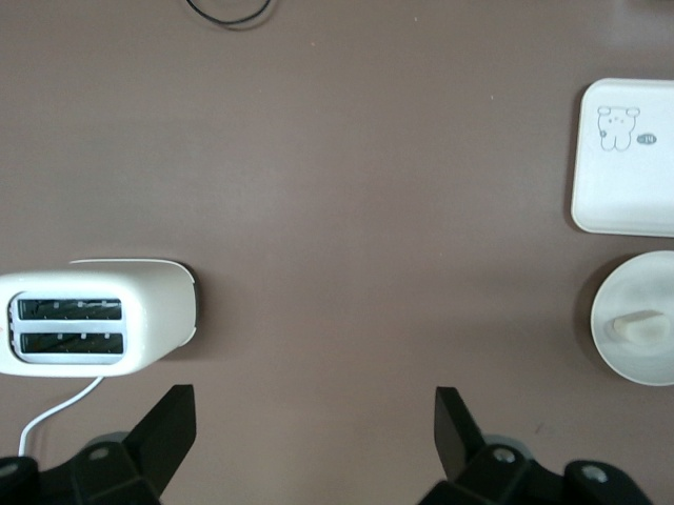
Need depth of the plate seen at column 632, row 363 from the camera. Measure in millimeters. 604 millimeters
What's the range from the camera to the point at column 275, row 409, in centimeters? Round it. 64 centimeters
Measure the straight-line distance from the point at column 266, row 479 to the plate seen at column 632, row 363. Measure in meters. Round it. 0.59 meters
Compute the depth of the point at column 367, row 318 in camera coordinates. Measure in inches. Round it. 25 inches
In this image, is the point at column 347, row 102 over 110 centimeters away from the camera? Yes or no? no
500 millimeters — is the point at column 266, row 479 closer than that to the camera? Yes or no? no
